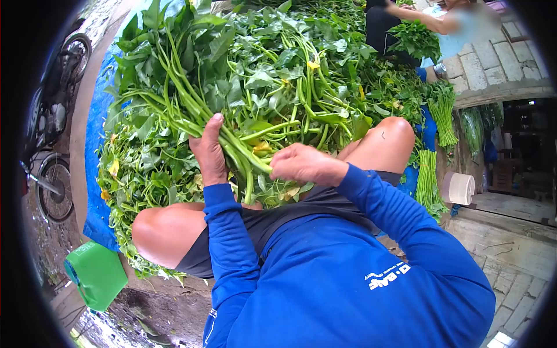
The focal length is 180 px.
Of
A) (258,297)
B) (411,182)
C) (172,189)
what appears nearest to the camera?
(258,297)

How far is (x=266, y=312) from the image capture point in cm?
20.1

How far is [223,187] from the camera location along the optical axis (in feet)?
1.158

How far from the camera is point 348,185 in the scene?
13.06 inches

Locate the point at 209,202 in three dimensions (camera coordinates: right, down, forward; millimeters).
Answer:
(-170, 45, 327)

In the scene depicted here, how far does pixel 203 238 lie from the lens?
13.23 inches

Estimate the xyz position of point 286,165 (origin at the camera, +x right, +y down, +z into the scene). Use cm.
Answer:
(-1.6, -2.6, 33.2)

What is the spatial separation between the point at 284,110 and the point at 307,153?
275 mm

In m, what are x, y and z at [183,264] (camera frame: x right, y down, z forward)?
(-0.240, 0.183, 0.298)

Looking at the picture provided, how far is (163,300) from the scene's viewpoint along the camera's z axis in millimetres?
834

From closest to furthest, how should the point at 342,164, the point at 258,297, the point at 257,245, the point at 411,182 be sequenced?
1. the point at 258,297
2. the point at 342,164
3. the point at 257,245
4. the point at 411,182

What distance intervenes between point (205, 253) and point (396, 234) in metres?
0.405

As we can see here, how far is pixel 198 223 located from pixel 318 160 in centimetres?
28.8

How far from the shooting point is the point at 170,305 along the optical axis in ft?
2.827

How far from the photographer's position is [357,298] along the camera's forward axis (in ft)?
0.567

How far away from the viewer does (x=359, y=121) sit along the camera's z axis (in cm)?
42.7

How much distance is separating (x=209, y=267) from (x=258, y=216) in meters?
0.186

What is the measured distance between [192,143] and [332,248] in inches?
13.41

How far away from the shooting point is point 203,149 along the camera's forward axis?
1.007ft

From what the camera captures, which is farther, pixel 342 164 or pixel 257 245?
pixel 257 245

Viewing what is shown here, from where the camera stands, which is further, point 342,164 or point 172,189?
point 172,189

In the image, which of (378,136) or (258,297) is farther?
(378,136)

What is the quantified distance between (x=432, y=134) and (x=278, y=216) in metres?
1.189
